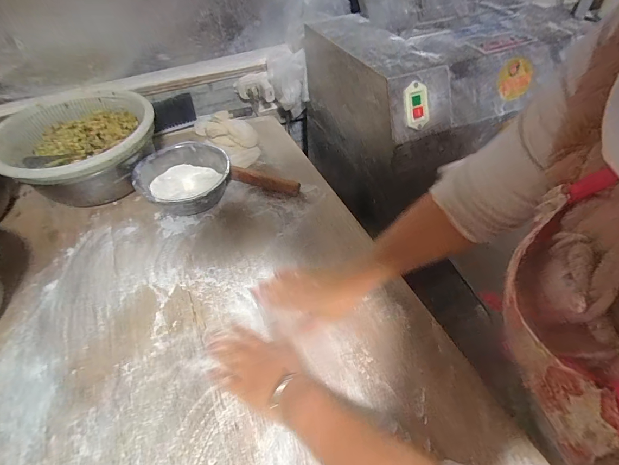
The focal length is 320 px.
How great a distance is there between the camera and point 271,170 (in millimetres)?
758

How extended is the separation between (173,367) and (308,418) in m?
0.226

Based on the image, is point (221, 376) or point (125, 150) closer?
point (221, 376)

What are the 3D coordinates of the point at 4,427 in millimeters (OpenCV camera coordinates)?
(-400, 254, 425)

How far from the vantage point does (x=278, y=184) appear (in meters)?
0.726

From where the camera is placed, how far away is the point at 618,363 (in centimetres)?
19.5

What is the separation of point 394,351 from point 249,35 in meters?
0.832

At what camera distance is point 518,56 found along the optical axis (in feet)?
2.201

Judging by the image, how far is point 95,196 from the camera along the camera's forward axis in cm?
65.1

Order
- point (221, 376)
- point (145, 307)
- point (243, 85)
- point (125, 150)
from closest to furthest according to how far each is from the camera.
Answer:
point (221, 376)
point (145, 307)
point (125, 150)
point (243, 85)

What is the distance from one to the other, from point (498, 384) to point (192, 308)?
54.2 cm

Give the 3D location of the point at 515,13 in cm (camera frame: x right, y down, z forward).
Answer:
(48.2, -51.2, 76.0)

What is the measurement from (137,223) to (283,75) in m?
0.516

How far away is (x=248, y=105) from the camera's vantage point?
0.924 metres

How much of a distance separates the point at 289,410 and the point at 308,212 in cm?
38.9

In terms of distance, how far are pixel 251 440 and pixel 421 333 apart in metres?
0.287

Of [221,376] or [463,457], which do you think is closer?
[463,457]

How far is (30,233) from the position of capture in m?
0.616

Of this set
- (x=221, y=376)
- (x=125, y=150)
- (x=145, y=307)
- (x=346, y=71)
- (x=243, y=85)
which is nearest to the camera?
(x=221, y=376)

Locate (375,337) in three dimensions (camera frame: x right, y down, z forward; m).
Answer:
(0.103, 0.163, 0.506)

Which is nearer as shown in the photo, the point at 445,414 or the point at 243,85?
the point at 445,414

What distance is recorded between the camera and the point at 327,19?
2.630 ft

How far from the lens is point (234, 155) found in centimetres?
78.3
